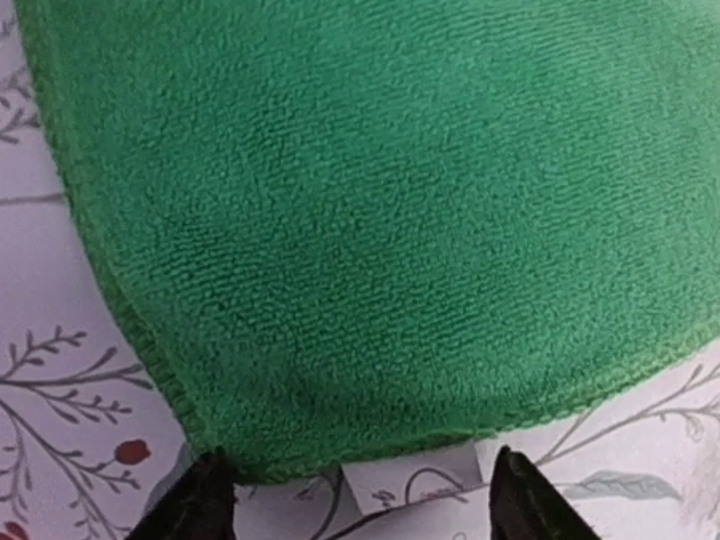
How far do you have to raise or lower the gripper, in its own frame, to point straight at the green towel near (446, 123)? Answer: Up 5.8 centimetres
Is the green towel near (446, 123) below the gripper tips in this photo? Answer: No
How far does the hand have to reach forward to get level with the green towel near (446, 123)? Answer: 3.1 centimetres
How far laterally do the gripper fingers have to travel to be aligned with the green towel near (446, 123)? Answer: Right 1.5 centimetres
